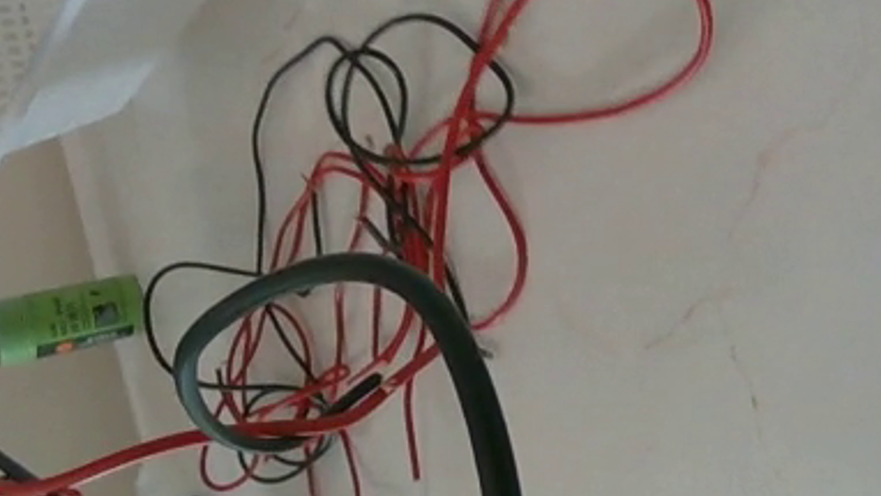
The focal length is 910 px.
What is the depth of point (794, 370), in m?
0.269
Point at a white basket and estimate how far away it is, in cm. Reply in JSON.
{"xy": [63, 49], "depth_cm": 43.5}
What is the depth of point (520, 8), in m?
0.328
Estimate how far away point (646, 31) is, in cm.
28.7
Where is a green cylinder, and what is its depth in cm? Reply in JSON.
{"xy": [49, 324], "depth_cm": 67.2}
